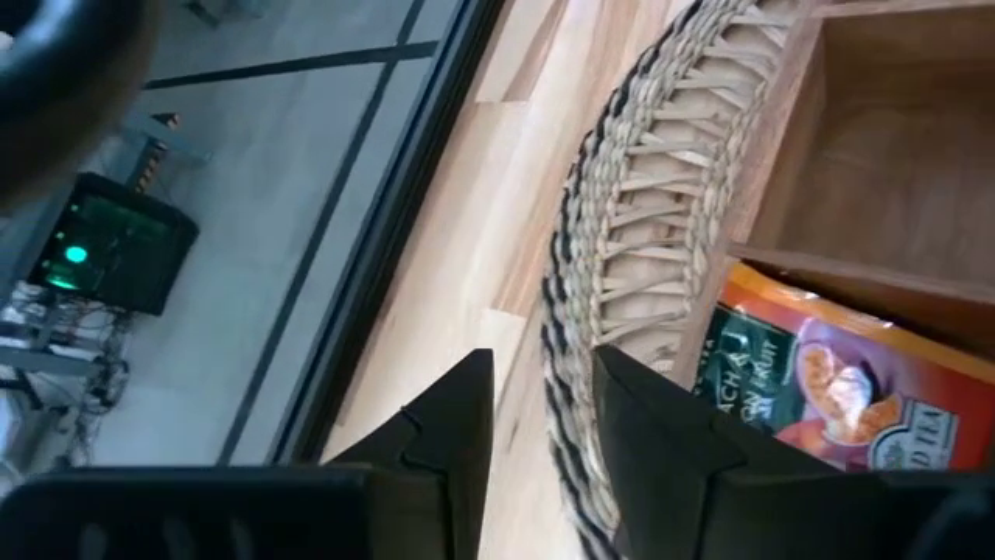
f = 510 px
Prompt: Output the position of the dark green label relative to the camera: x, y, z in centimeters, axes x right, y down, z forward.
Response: [6.3, 2.6, 13.0]

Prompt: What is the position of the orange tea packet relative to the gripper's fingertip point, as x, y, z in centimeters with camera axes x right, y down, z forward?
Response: [8.1, 0.8, 1.4]

